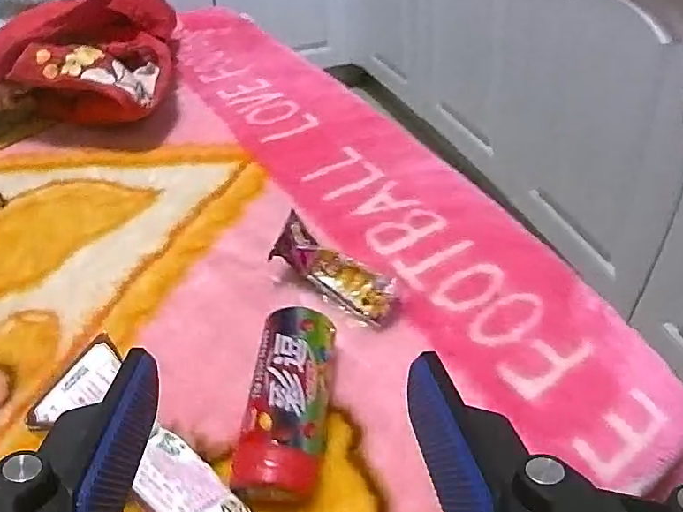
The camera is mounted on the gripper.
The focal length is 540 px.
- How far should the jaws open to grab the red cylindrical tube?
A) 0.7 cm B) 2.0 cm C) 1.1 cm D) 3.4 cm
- D) 3.4 cm
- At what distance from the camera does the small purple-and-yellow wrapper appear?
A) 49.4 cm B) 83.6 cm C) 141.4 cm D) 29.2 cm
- D) 29.2 cm
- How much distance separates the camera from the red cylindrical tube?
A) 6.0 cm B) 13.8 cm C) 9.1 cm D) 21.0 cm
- D) 21.0 cm
